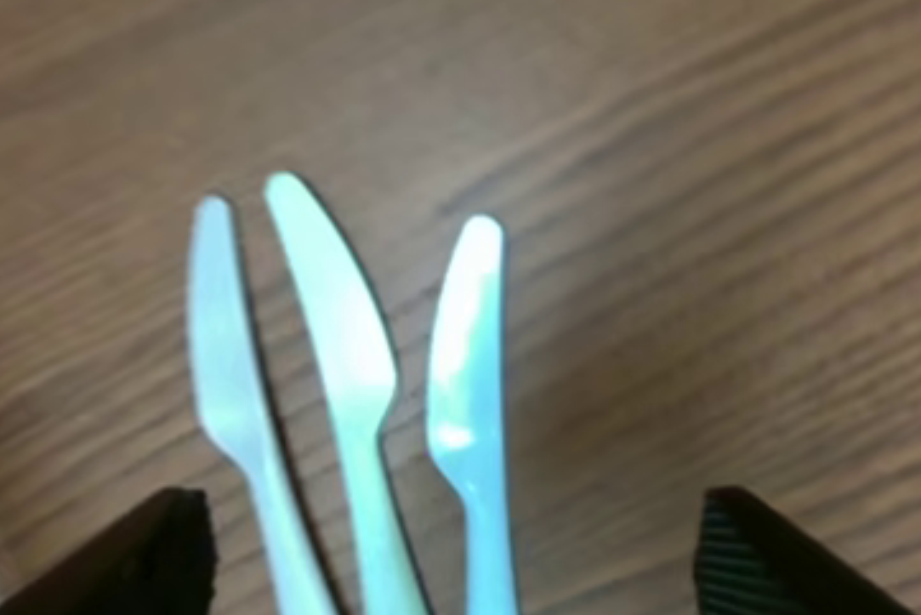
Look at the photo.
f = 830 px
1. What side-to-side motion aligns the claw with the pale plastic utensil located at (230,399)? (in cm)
6.4 to the left
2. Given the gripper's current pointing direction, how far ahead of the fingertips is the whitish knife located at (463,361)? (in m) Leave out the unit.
0.131
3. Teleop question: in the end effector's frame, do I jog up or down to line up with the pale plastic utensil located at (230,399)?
down
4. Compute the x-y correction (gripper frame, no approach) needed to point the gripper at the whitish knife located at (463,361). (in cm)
0.5 to the right, then 6.6 down
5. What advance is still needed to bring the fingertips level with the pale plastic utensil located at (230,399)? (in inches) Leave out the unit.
5.1
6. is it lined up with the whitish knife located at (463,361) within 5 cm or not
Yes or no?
No.
